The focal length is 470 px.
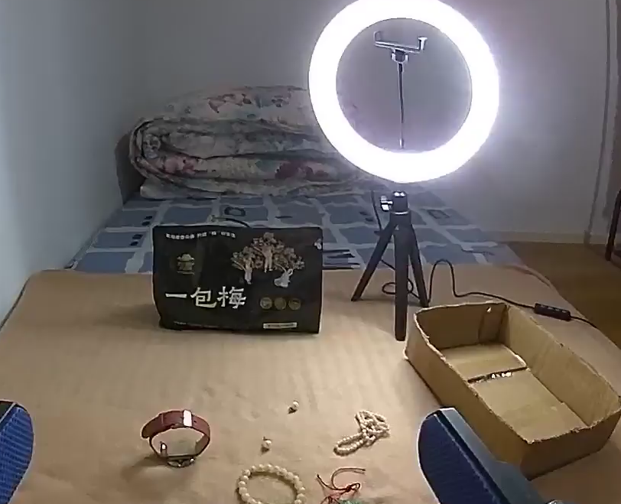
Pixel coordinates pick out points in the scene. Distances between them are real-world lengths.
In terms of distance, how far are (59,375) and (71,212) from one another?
0.54 meters

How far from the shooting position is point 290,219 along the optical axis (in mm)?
1216

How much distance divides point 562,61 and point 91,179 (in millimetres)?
2061

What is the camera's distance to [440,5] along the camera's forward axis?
55.2 centimetres

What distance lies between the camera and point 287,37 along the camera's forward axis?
65.26 inches

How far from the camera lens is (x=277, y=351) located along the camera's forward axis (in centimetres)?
60.8

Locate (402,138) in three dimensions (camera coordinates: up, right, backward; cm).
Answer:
(15.7, 13.1, -63.7)

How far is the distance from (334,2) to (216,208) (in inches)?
38.65

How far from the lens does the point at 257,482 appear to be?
395 mm

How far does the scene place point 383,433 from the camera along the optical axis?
0.47 metres

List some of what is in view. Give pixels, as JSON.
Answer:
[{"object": "cream bead bracelet", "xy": [271, 489]}]

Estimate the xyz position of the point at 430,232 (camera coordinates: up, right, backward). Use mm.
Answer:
(50, 311, -1186)

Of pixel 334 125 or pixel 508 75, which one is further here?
pixel 508 75

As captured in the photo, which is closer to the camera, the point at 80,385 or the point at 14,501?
the point at 14,501

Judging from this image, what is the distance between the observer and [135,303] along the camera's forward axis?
0.70m

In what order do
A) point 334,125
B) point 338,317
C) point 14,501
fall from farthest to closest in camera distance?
point 338,317 → point 334,125 → point 14,501

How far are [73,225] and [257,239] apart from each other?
551 millimetres

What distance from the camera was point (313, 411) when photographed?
49.9 cm
